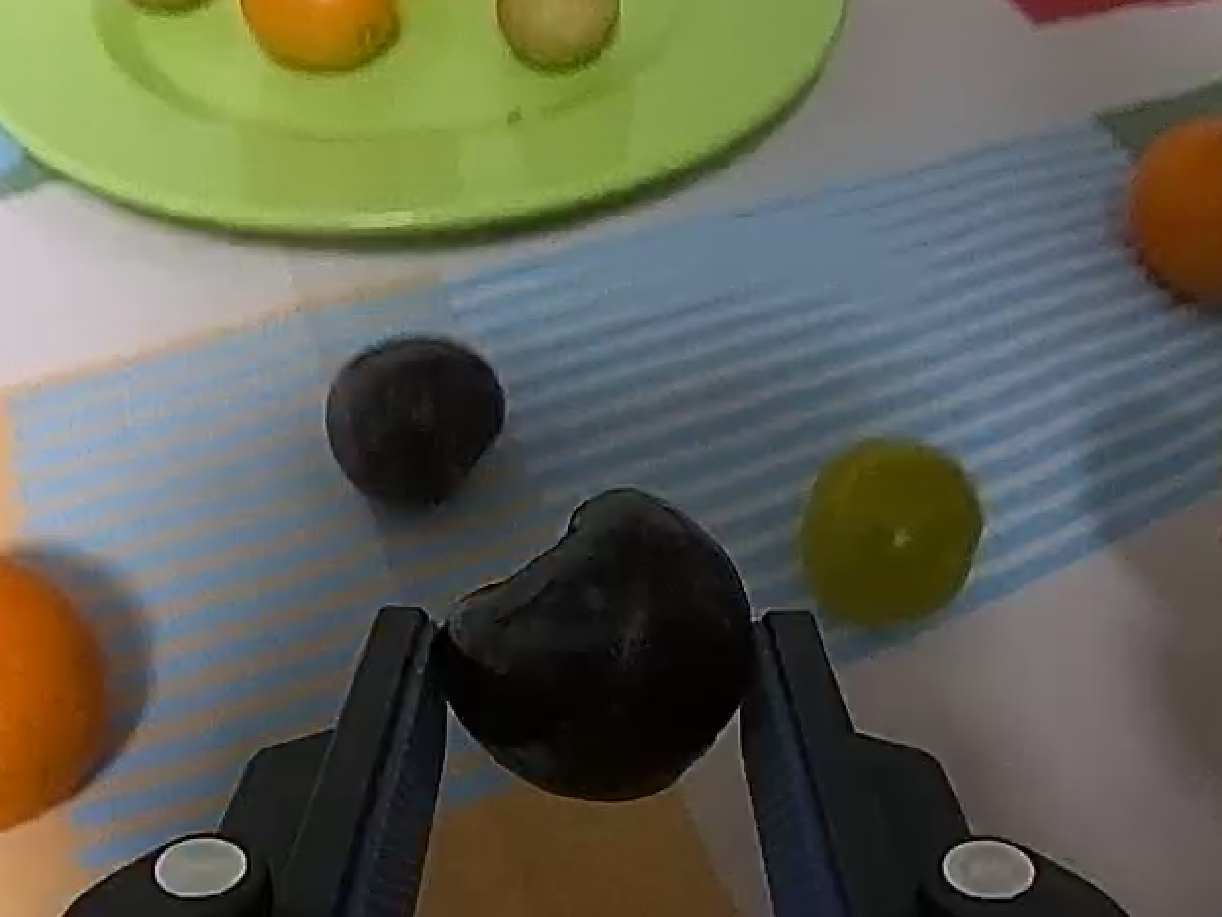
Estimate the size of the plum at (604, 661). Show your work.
True size ≈ 3.0 cm
Edge pixels: (486, 753), (731, 563)
Apparent size = √((731 − 486)² + (753 − 563)²) = 310 px
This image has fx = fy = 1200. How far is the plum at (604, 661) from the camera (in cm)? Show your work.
Depth = focal length × true size ÷ apparent size = 1200 × 3.0 ÷ 310 = 11.6 cm
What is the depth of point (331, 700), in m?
0.17
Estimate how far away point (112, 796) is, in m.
0.16
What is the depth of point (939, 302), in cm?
23.4
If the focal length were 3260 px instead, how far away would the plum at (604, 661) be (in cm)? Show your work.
Depth = focal length × true size ÷ apparent size = 3260 × 3.0 ÷ 310 = 31.5 cm
